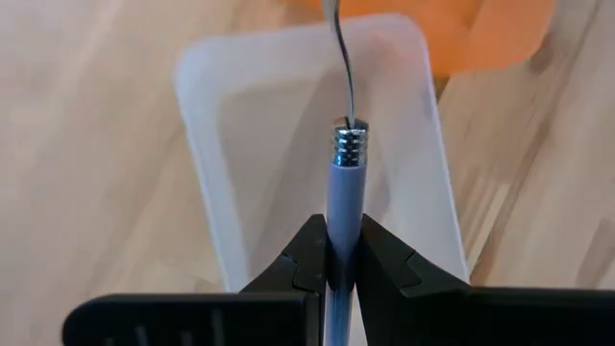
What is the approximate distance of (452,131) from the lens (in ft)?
0.778

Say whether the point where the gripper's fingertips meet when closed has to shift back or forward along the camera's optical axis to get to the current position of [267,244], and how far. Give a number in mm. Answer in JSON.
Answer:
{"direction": "forward", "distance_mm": 100}

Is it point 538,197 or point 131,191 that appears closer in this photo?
point 131,191

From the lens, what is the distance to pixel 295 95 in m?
0.214

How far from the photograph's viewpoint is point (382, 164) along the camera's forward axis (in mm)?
228

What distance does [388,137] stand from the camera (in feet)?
0.747

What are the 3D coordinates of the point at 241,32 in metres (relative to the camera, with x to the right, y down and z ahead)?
(-0.045, -0.096, 0.207)

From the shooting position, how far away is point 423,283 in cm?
6.1

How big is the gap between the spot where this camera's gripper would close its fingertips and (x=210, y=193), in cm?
12.2

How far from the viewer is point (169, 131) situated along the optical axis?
20.1cm

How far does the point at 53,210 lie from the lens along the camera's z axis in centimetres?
19.0

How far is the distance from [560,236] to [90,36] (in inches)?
14.93

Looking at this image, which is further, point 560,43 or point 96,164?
point 560,43

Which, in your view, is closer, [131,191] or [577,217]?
[131,191]

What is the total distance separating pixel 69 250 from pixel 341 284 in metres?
0.189

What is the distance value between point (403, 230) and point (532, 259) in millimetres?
120

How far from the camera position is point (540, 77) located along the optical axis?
9.85 inches

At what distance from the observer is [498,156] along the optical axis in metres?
0.245

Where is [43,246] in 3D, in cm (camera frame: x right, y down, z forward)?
(-16.3, 4.4, 18.9)

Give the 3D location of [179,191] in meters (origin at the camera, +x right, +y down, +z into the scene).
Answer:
(-0.085, 0.011, 0.203)

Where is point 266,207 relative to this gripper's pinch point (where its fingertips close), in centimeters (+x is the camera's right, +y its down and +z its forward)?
(-3.9, 0.2, 10.0)

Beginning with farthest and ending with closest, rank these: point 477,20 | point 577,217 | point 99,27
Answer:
point 577,217, point 477,20, point 99,27

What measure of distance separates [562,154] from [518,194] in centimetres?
5.4

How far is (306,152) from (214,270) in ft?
0.329

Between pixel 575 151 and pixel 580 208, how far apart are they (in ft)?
0.159

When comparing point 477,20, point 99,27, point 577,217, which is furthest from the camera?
point 577,217

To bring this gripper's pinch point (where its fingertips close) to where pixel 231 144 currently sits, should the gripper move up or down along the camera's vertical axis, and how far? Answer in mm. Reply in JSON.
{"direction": "up", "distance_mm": 39}
